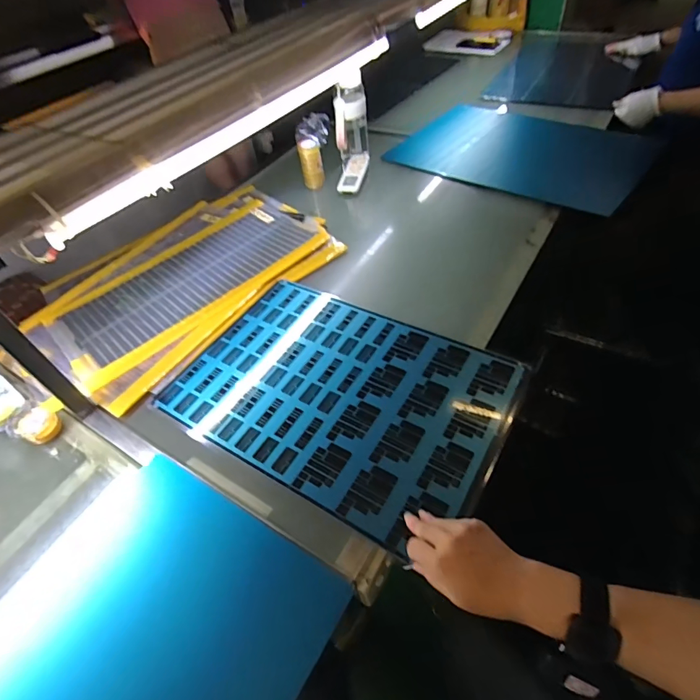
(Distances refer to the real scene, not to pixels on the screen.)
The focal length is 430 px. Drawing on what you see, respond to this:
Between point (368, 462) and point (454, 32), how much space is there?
1.809 meters

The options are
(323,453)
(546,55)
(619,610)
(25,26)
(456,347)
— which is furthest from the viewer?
(546,55)

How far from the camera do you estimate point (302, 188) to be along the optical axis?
45.16 inches

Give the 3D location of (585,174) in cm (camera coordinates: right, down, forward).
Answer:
(53.4, -39.8, 97.5)

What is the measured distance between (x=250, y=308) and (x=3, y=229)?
1.265 feet

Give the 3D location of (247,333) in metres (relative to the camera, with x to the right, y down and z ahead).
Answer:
(-0.184, -0.029, 0.774)

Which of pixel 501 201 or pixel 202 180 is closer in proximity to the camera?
pixel 501 201

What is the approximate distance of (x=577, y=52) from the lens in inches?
66.17

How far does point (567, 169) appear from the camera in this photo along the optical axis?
101.0 cm

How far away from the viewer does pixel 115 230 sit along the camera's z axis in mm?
1638

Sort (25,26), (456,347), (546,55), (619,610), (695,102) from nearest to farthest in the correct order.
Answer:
(619,610) < (456,347) < (695,102) < (25,26) < (546,55)

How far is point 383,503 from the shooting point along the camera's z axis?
551 millimetres

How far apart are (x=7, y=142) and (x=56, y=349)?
13.41 inches

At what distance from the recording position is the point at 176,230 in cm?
102.7

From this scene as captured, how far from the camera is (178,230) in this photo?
1027mm

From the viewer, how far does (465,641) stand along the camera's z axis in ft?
1.823

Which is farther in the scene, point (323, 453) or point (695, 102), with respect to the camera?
point (695, 102)

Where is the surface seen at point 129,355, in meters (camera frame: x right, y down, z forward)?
(-0.389, 0.010, 0.760)

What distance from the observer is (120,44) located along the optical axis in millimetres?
1668

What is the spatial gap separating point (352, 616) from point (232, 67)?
95.3 cm

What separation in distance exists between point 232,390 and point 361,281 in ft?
2.363

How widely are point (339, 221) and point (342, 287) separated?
200 millimetres

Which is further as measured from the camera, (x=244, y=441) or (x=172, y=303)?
(x=172, y=303)
